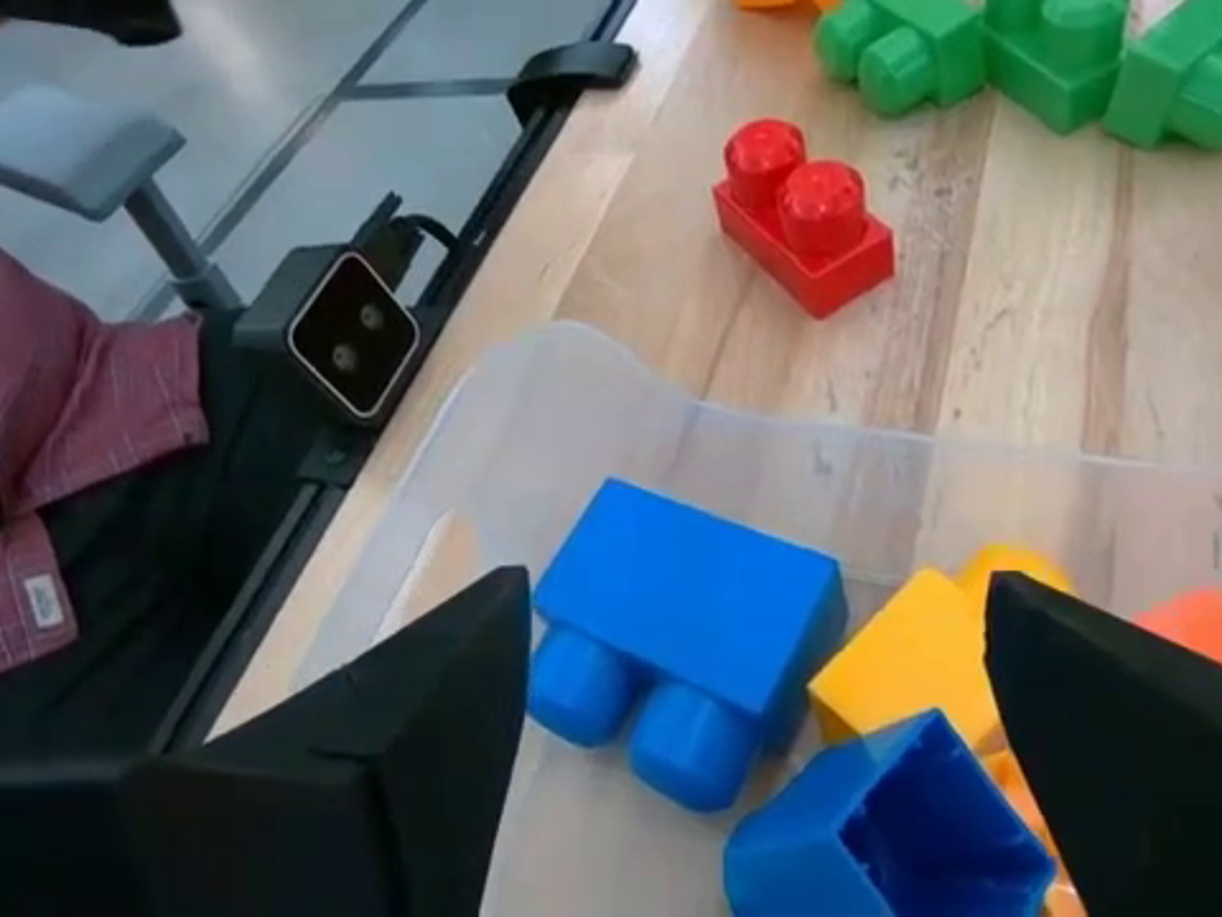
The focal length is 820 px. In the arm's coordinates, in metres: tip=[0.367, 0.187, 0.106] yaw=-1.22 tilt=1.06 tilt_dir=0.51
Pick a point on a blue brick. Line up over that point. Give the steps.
Blue brick: pixel (688, 620)
Spot straight below the gripper: (829, 757)
Gap right in the image ≈ -0.027 m
Gap up in the image ≈ 0.031 m
Image right, in the arm's axes = (cos(yaw), sin(yaw)) = (cos(-1.22), sin(-1.22)) = (0.344, -0.939)
Image up, in the arm's axes = (-sin(yaw), cos(yaw)) = (0.939, 0.344)
Move = gap right × image right + gap up × image up = -0.027 × (0.344, -0.939) + 0.031 × (0.939, 0.344) = (0.020, 0.036) m
Goal = tip + move = (0.367, 0.187) + (0.020, 0.036) = (0.387, 0.223) m
Length of the move = √(0.020² + 0.036²) = 0.041 m
Already lined up (within 0.02 m)? 0.041 ≥ 0.02, so no
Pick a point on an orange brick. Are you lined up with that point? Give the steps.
Orange brick: pixel (925, 668)
Spot straight below the gripper: (829, 757)
Gap right in the image ≈ 0.021 m
Gap up in the image ≈ 0.016 m
Image right, in the arm's axes = (cos(yaw), sin(yaw)) = (cos(-1.22), sin(-1.22)) = (0.344, -0.939)
Image up, in the arm's axes = (-sin(yaw), cos(yaw)) = (0.939, 0.344)
Move = gap right × image right + gap up × image up = 0.021 × (0.344, -0.939) + 0.016 × (0.939, 0.344) = (0.022, -0.014) m
Goal = tip + move = (0.367, 0.187) + (0.022, -0.014) = (0.389, 0.173) m
Length of the move = √(0.022² + (-0.014)²) = 0.026 m
Lined up (within 0.02 m)? 0.026 ≥ 0.02, so no
